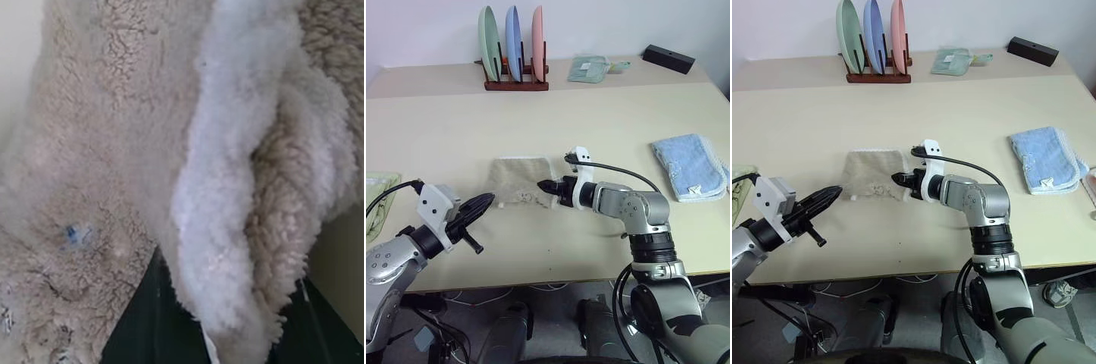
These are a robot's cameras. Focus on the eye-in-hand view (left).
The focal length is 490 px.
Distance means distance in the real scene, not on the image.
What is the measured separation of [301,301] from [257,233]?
11mm

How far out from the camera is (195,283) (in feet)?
0.198

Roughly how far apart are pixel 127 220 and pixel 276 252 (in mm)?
45

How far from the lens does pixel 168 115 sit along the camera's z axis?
70 mm

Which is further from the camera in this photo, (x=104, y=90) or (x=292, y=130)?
(x=104, y=90)

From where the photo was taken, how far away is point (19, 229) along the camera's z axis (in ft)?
0.403

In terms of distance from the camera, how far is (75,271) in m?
0.104

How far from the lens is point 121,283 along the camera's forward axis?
9.5 centimetres

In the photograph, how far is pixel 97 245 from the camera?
0.341 ft

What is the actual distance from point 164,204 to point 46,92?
0.073 m

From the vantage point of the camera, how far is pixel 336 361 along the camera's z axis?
0.061 metres

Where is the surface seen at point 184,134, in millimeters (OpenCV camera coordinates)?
(0, -6, 64)

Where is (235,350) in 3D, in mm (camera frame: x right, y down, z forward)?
(7, 21, 60)

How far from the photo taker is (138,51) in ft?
0.299

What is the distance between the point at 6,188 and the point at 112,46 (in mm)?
57

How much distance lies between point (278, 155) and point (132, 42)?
0.144 ft

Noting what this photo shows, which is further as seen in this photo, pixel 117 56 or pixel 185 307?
pixel 117 56

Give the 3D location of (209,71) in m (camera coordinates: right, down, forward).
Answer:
(0.003, -0.014, 0.061)

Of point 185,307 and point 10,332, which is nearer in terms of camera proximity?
point 185,307

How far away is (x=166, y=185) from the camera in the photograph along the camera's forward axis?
6.6 centimetres

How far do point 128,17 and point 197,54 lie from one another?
1.37 inches
